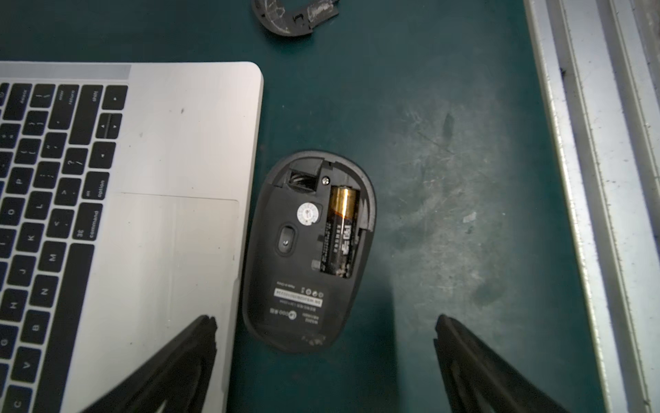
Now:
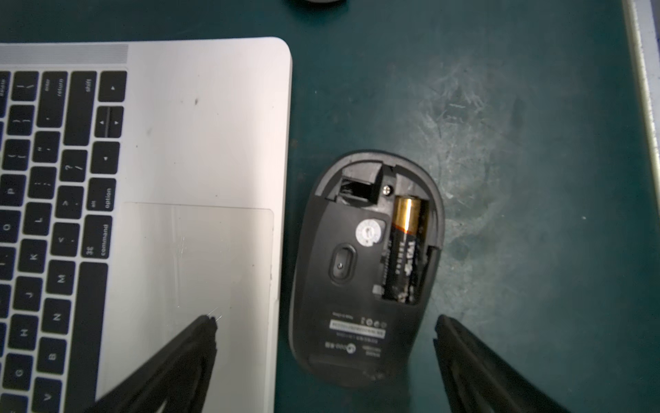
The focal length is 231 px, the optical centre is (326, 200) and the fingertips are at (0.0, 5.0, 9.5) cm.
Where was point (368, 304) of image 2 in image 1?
[307, 276]
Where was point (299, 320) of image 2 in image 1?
[248, 288]
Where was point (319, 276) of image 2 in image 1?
[265, 249]
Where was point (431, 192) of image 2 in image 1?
[364, 184]
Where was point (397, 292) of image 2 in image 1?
[335, 268]
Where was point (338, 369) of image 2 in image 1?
[281, 334]
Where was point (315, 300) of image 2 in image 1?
[261, 271]
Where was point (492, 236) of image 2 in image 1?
[427, 228]
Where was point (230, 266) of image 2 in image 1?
[199, 249]
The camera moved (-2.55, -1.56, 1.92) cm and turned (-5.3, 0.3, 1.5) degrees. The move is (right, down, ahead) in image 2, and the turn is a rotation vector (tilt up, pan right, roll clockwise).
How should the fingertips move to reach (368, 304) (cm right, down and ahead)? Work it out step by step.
Same point in image 1: (307, 276)
Lens distortion: small
Corrected for the turn = (307, 276) rotated by (5.3, -0.3, -1.5) degrees = (308, 253)
Disparity in x = 308 - 368 = -60 px
Pixels from centre = 308 - 326 = -18 px
Depth = (focal length * move right - pixels from centre * move ahead) / disparity = (231 * (-2.55) - (-18) * 1.92) / (-60) = (-589.05 - (-34.56)) / (-60) = -554.49 / (-60) = 9.2 cm
Right of the camera ~ 1.7 cm
Down from the camera ~ 3.9 cm
Offset = (right, down, depth) - fingertips = (1.7, 3.9, 9.2) - (0.0, 5.0, 9.5) = (1.7, -1.1, -0.3) cm
Between the fingers? maybe
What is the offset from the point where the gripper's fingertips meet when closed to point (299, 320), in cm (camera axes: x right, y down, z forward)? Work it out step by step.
Same point in image 1: (248, 288)
Lens distortion: small
Corrected for the turn = (248, 288) rotated by (5.3, -0.3, -1.5) degrees = (251, 266)
Disparity in y = 266 - 320 = -54 px
Pixels from centre = 266 - 200 = 66 px
Depth = (focal length * move down - pixels from centre * move ahead) / disparity = (231 * (-1.56) - 66 * 1.92) / (-54) = (-360.36 - 126.72) / (-54) = -487.08 / (-54) = 9.0 cm
Right of the camera ~ -1.0 cm
Down from the camera ~ 4.4 cm
Offset = (right, down, depth) - fingertips = (-1.0, 4.4, 9.0) - (0.0, 5.0, 9.5) = (-1.0, -0.6, -0.5) cm
Between the fingers? yes
